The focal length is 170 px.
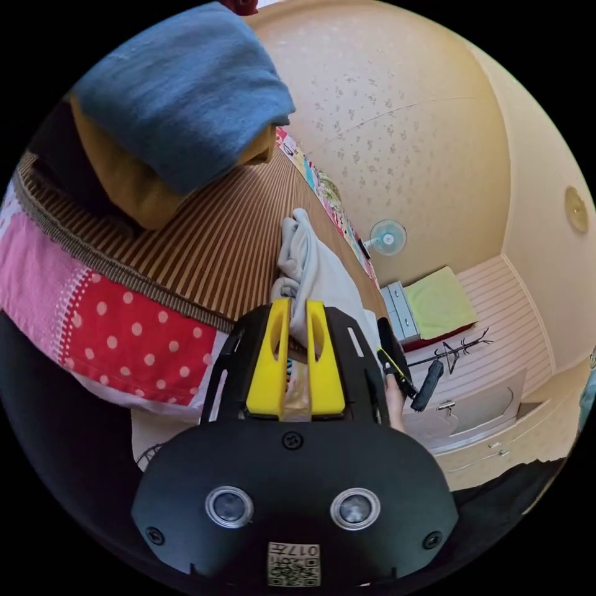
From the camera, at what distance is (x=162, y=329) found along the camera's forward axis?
0.125m

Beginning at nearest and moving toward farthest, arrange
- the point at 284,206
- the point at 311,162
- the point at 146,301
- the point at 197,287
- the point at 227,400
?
the point at 227,400
the point at 146,301
the point at 197,287
the point at 284,206
the point at 311,162

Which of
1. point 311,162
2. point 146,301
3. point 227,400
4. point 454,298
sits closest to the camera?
point 227,400

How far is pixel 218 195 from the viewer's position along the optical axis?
236 mm

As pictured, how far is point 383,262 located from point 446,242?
1.108 meters

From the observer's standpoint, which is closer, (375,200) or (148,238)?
(148,238)

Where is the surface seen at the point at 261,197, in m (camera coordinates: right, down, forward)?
(-0.090, -0.242, 0.353)

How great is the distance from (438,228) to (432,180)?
736 mm

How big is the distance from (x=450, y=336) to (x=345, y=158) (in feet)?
9.320

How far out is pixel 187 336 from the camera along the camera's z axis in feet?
0.468

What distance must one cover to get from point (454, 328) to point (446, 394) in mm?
1011

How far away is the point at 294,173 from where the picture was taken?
2.346ft

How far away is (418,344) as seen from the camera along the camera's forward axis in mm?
2447

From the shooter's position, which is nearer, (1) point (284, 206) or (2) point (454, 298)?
(1) point (284, 206)

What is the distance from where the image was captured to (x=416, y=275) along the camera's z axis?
259.7 cm

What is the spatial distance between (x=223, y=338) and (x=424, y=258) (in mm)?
3041

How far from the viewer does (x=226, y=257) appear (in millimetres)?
213

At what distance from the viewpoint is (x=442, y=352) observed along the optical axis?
2.100 metres

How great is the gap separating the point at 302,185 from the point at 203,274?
78.2 cm

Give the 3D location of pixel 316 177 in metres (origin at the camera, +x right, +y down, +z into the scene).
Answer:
(0.148, -1.109, 1.310)

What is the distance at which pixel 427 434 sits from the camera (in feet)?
5.254

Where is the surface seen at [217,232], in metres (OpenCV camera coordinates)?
(-0.113, -0.097, 0.213)

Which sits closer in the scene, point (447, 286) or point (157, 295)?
point (157, 295)
